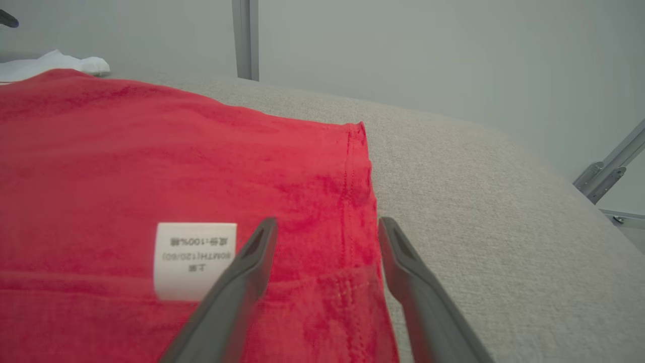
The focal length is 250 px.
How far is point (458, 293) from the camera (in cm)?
12.6
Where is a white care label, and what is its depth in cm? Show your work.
Pixel: (195, 245)
Endpoints: (193, 300), (195, 223)
Size in pixels = √((195 - 193)² + (300 - 223)²) = 77 px
True size ≈ 2.8 cm
Distance from the camera = focal length · true size / size in pixels = 250 · 2.8 / 77 = 9.1 cm
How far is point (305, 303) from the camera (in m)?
0.101
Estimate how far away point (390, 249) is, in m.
0.086
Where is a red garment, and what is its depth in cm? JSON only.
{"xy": [131, 154], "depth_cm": 14.3}
